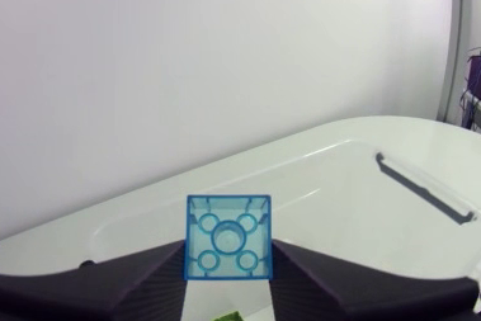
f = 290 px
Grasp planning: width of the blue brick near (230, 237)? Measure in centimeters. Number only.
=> 3.2
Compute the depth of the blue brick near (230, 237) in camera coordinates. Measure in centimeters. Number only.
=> 10.5
